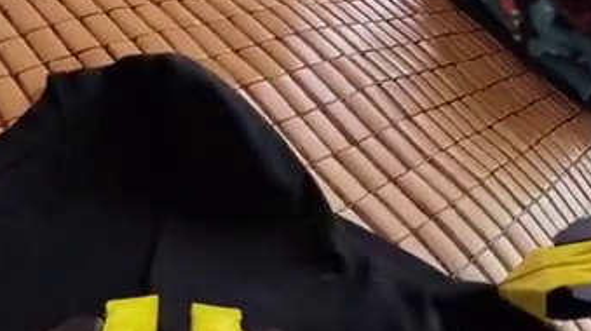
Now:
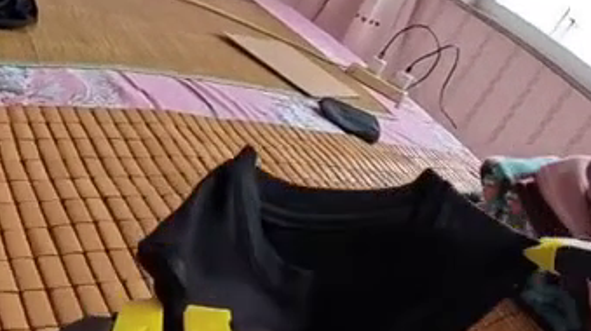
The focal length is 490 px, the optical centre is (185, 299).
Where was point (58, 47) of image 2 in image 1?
out of view
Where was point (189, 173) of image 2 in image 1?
out of view
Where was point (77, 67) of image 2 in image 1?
out of view
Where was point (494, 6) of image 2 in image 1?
out of view
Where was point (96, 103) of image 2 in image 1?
out of view
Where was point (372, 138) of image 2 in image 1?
out of view
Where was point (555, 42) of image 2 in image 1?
out of view
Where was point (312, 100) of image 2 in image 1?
out of view
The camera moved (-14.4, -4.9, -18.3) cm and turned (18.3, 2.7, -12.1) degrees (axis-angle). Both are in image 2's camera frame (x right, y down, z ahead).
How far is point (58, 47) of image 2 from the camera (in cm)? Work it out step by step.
Same point in image 1: out of view, so can't triangulate
Depth by eye ≈ 84.0 cm
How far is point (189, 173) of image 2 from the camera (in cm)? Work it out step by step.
Same point in image 1: out of view, so can't triangulate
Depth by eye ≈ 67.1 cm
